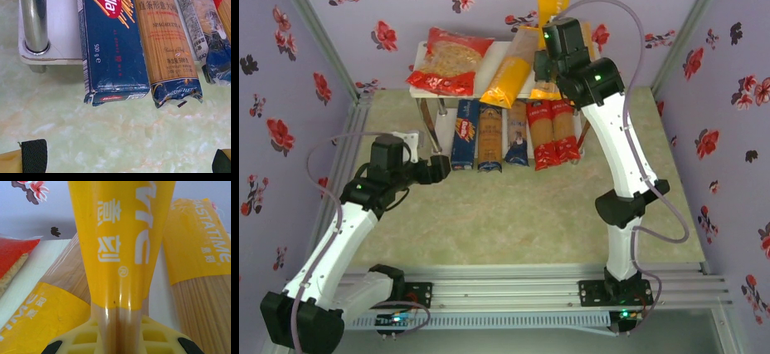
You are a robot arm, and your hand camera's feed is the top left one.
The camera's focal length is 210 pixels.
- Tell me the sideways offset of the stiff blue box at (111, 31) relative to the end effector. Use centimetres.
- left: 2.3 cm
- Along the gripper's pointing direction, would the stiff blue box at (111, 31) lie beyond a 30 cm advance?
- no
